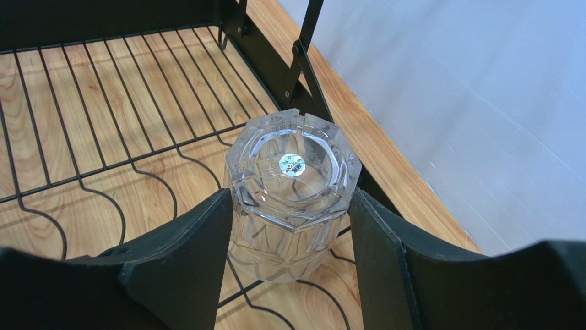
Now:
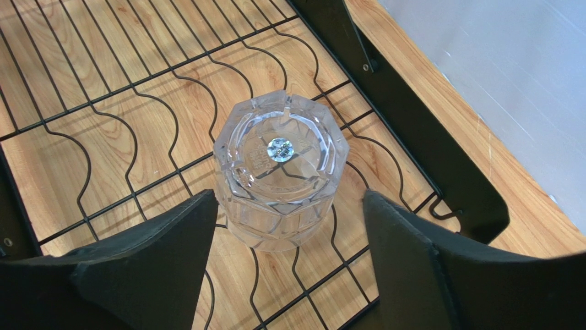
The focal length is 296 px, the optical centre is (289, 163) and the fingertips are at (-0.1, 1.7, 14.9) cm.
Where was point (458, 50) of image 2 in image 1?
[444, 164]
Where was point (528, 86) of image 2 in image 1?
[517, 211]
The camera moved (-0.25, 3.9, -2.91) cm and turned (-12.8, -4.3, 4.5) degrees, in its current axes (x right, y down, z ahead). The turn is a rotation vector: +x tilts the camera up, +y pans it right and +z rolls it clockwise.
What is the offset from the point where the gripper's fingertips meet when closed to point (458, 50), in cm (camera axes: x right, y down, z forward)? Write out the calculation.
Match in image 1: (444, 164)
Lens distortion: small
With the camera's turn undone = (444, 164) rotated by (12.8, 4.3, -4.5) degrees = (476, 81)
Disparity in y = 81 - 50 = 31 px
Pixels from centre = 81 - 163 = -82 px
Depth = (focal length · move down - pixels from centre · move ahead) / disparity = (296 · 3.9 - (-82) · (-2.91)) / 31 = (1154.4 - 238.62) / 31 = 915.78 / 31 = 29.5 cm
Right of the camera ≈ 17.2 cm
Down from the camera ≈ -11.4 cm
From the fingertips = (right, down, depth) - fingertips = (17.2, -11.4, 29.5) - (-0.1, 1.7, 14.9) = (17.3, -13.1, 14.6) cm
If I closed now, would that point be between the fingertips? no
